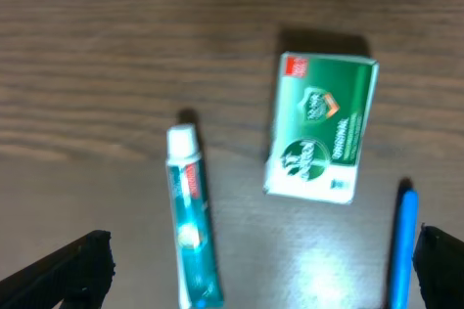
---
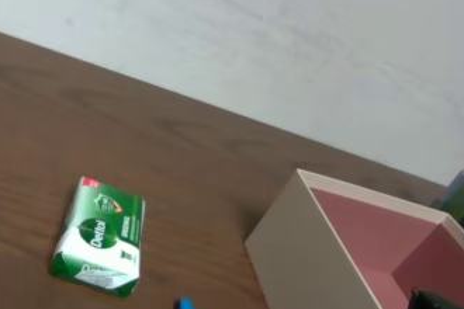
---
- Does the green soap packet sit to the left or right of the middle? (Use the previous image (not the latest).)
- Right.
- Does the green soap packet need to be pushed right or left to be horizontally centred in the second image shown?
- Right.
